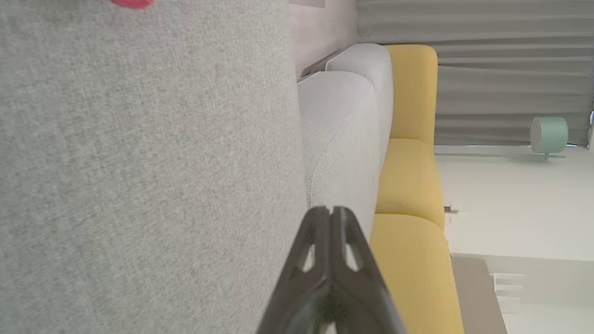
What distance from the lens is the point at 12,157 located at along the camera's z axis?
116 mm

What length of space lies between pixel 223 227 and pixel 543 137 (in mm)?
3346

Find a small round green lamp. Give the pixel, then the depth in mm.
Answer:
(548,134), 2936 mm

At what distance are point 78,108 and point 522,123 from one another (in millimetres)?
4002

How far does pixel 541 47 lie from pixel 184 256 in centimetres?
388.3

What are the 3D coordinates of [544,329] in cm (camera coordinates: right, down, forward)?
(118.6, 77.8, 179.3)

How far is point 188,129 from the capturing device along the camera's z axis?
0.637ft

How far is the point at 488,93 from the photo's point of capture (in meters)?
3.502

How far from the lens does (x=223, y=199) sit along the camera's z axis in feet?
0.740

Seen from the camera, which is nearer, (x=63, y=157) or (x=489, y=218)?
(x=63, y=157)

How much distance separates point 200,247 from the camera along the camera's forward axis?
20.4 cm

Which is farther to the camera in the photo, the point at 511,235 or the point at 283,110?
the point at 511,235

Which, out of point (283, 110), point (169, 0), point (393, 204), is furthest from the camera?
point (393, 204)

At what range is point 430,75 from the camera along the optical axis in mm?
2781

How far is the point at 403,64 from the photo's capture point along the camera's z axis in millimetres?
2773

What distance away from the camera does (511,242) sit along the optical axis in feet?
6.676

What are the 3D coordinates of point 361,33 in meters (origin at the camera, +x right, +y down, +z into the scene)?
(0.577, -1.182, 3.592)

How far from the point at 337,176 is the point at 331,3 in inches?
76.09
